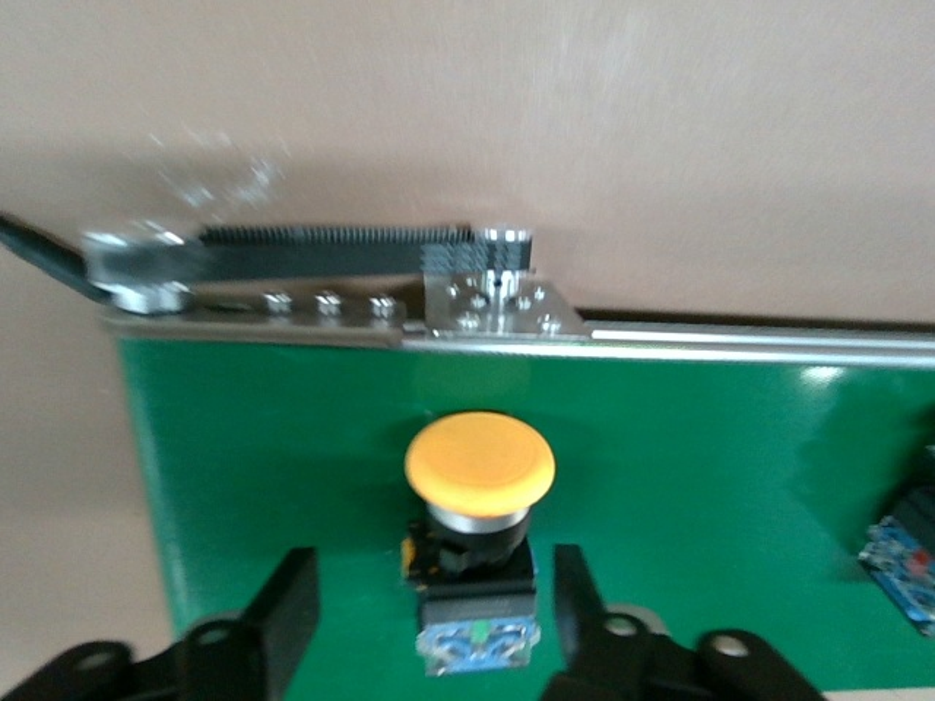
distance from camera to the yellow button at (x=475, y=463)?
158 millimeters from the camera.
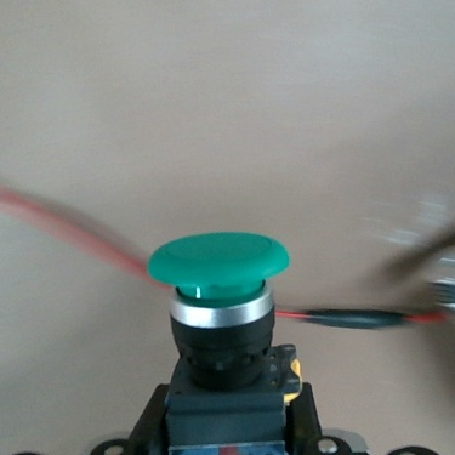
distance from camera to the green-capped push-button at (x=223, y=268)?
126 millimeters from the camera.
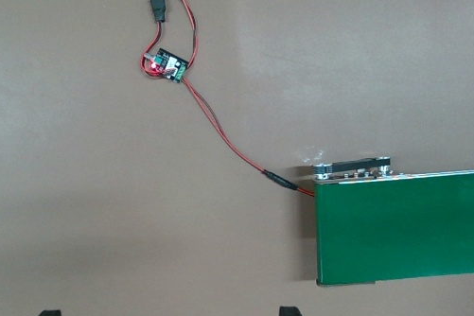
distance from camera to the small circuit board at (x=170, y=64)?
546 millimeters from the camera.
